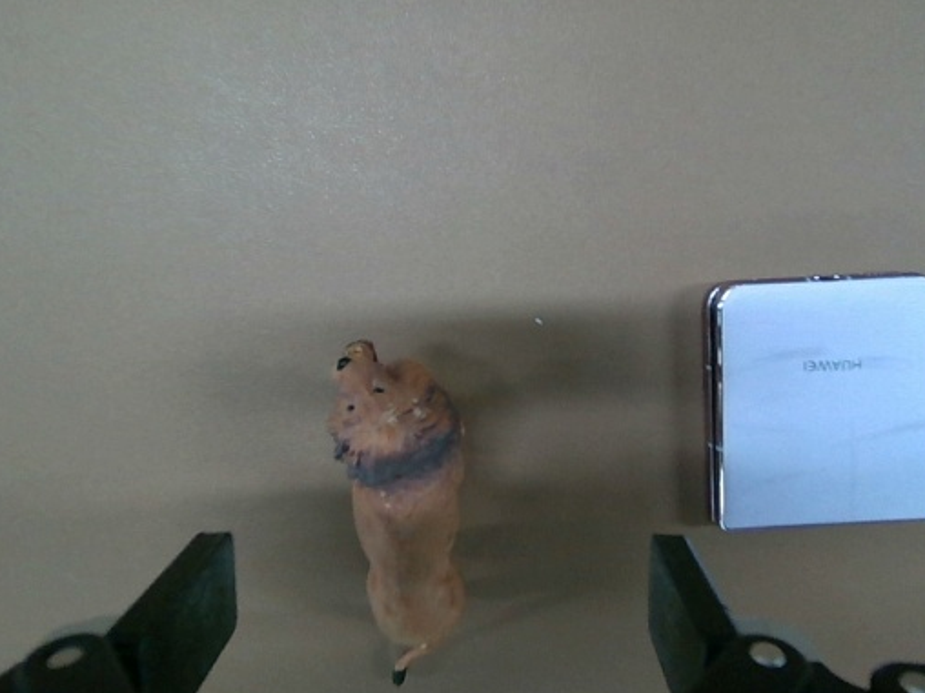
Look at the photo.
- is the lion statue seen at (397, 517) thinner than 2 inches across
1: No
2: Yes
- 2: Yes
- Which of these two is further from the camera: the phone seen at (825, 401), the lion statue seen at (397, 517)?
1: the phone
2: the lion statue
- 1: the phone
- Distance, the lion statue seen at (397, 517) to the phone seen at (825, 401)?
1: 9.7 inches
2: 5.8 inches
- 2: 5.8 inches
